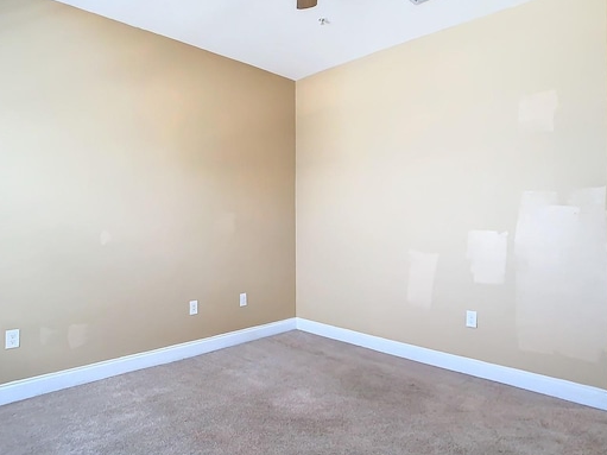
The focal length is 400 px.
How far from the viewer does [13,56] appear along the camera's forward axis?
8.56 ft

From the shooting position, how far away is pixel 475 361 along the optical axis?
3108 mm

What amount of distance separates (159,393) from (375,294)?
6.59 ft

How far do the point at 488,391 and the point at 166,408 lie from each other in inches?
85.6

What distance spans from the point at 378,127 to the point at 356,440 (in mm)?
2609

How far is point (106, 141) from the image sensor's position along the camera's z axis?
3044mm

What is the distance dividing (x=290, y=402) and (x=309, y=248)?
1940 millimetres

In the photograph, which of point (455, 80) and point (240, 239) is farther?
point (240, 239)

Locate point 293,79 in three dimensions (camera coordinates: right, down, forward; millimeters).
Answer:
(-107, -1637, 4396)

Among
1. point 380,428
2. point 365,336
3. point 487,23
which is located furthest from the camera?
point 365,336

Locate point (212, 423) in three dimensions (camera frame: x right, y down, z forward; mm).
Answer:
(-539, 1152, 2359)

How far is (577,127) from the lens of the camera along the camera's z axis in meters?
2.64

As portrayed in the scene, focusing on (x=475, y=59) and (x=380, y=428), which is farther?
(x=475, y=59)

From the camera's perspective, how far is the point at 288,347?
3.80 m

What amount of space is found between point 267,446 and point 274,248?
2338 millimetres

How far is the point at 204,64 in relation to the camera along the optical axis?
363cm

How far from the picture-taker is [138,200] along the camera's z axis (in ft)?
10.6

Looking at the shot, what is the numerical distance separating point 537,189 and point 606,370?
1.22 m

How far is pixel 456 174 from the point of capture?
3216 mm

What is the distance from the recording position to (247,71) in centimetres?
398

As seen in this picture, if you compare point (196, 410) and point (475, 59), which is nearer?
point (196, 410)

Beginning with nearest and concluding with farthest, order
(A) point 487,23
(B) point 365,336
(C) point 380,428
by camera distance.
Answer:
(C) point 380,428 → (A) point 487,23 → (B) point 365,336

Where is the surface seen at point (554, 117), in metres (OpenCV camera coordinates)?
(1.70, -0.75, 2.74)
